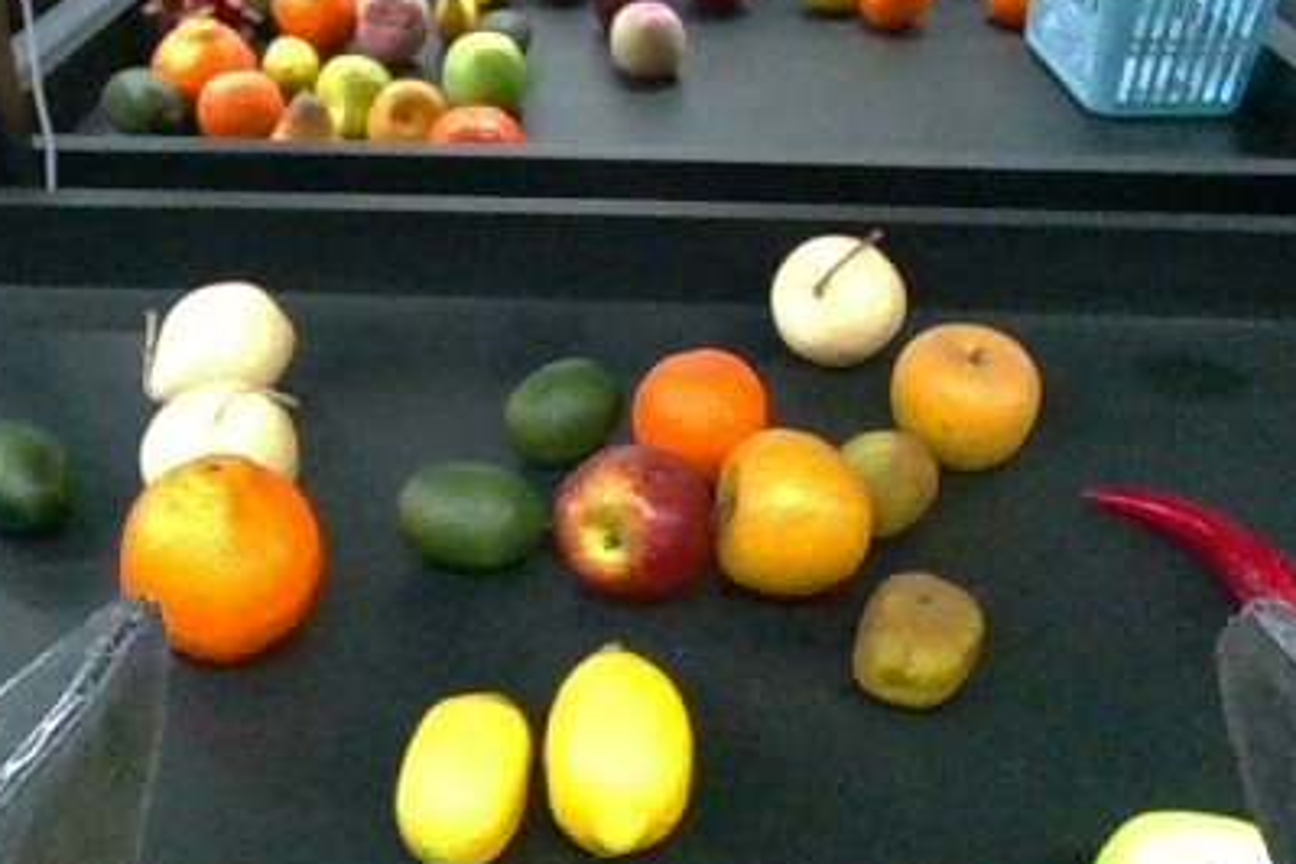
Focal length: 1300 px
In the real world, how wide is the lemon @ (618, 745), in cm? about 6.2 cm
